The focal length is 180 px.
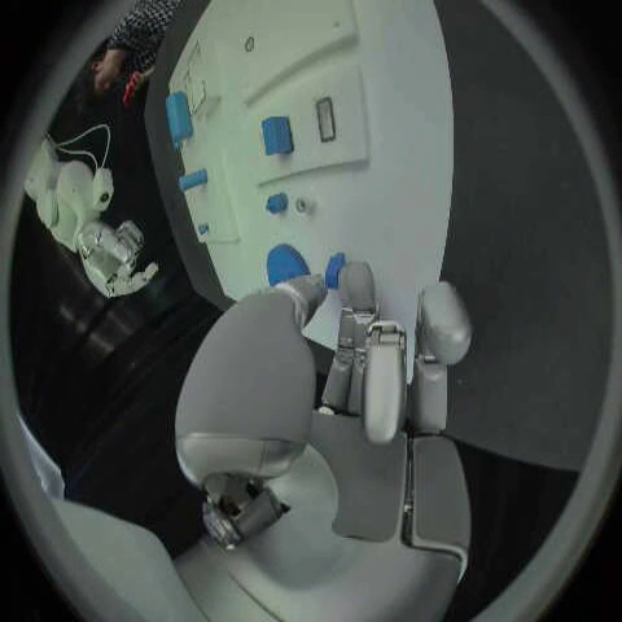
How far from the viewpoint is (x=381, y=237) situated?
0.403 ft

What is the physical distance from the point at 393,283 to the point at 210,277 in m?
0.430

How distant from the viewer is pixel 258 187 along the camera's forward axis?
6.53 inches

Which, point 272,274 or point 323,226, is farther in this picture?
point 272,274

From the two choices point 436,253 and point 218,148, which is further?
point 218,148

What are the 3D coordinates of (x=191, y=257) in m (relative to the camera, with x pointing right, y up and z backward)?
(-0.371, 0.134, -0.451)

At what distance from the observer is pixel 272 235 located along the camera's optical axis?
19.1 centimetres

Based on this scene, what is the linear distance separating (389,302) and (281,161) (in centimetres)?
13.4

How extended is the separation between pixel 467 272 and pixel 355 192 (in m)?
0.092

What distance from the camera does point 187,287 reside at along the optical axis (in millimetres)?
1129

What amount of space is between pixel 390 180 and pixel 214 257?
1.120 ft

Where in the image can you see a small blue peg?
[334, 270]

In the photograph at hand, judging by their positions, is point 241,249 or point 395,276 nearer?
point 395,276

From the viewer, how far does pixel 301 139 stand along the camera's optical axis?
109 mm

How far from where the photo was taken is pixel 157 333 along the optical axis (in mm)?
896

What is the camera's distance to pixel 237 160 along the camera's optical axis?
0.517ft

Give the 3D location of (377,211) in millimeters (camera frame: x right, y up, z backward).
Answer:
(45, 58, -115)

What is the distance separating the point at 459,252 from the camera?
92mm
